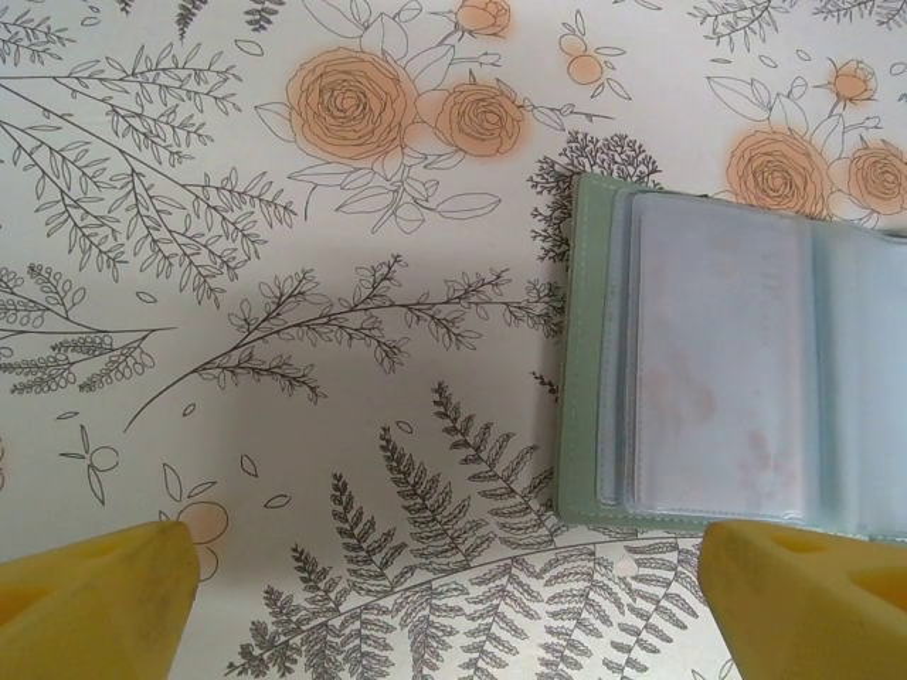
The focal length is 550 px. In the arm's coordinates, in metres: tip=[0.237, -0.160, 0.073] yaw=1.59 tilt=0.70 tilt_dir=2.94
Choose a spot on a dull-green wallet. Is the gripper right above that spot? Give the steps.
Dull-green wallet: pixel (584, 354)
Going straight down, the gripper lands at: (427, 514)
Gap right in the image ~ 0.045 m
Gap up in the image ~ 0.044 m
Image right, in the arm's axes = (cos(yaw), sin(yaw)) = (cos(1.59), sin(1.59)) = (-0.019, 1.000)
Image up, in the arm's axes = (-sin(yaw), cos(yaw)) = (-1.000, -0.019)
Move = gap right * image right + gap up * image up = 0.045 * (-0.019, 1.000) + 0.044 * (-1.000, -0.019) = (-0.045, 0.044) m
Target = tip + move = (0.237, -0.160) + (-0.045, 0.044) = (0.192, -0.116) m
Distance to move = sqrt((-0.045)**2 + 0.044**2) = 0.063 m
Lined up (within 0.02 m)? 0.063 >= 0.02, so no
